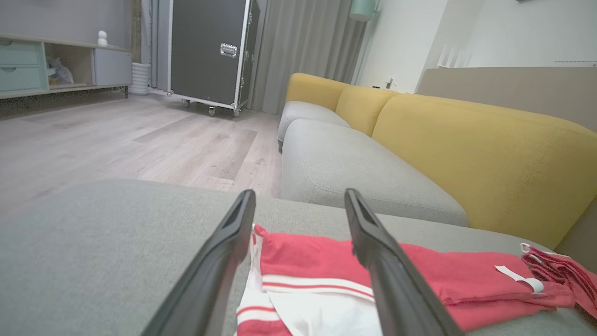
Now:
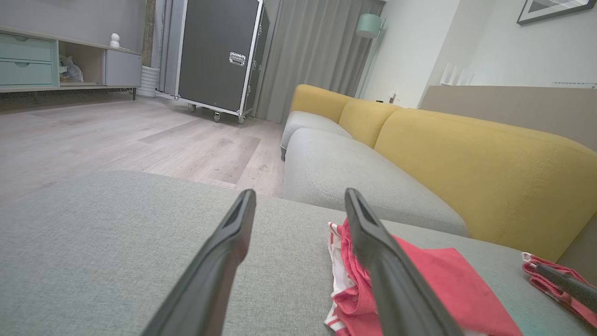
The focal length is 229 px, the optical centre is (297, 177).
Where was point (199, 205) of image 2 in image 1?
[190, 213]
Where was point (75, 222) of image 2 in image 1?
[61, 241]
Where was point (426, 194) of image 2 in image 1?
[425, 183]
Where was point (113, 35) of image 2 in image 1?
[100, 33]
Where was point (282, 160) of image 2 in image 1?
[280, 153]
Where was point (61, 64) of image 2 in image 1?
[49, 66]
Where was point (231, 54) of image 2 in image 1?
[222, 45]
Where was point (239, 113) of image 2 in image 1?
[233, 106]
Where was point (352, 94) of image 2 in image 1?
[349, 80]
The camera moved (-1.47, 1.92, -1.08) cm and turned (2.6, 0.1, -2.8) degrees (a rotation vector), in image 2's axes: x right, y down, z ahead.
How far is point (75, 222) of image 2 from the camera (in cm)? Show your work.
Same point in image 1: (61, 241)
Lens distortion: too large to triangulate
Depth ≈ 25.2 cm
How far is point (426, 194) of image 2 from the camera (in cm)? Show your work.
Same point in image 1: (425, 183)
Lens distortion: small
Corrected for the turn = (425, 183) rotated by (-2.6, -0.1, 2.8) degrees = (424, 200)
Shift in y = 200 - 194 = 6 px, too small to triangulate
Depth ≈ 81.2 cm
